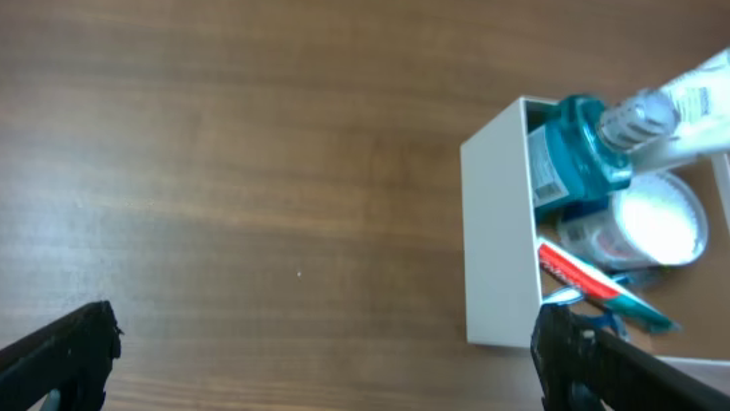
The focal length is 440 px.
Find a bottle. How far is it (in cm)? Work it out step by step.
Pixel: (588, 135)
Opposite edges: (584, 95), (615, 190)
Span in pixels = sqrt((615 - 584)^2 + (190 - 95)^2) = 100 px
Actual span: about 7.0 cm
Depth = focal length * actual span / span in pixels = 440 * 7.0 / 100 = 30.8 cm
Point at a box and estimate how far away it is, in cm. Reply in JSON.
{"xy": [705, 295], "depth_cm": 35.1}
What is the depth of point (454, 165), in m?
0.422
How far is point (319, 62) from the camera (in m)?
0.435
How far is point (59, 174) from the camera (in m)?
0.357
